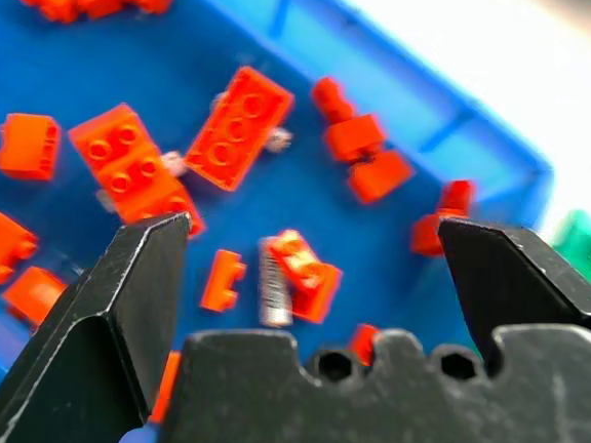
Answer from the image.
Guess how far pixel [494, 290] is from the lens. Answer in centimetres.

Approx. 8 centimetres

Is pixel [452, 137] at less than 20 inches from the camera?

Yes

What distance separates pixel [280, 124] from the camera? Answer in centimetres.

Approx. 24 centimetres

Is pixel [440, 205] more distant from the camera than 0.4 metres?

No

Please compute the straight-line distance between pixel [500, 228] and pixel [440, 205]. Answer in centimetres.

Approx. 17 centimetres

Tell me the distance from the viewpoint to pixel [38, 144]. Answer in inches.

Approx. 8 inches

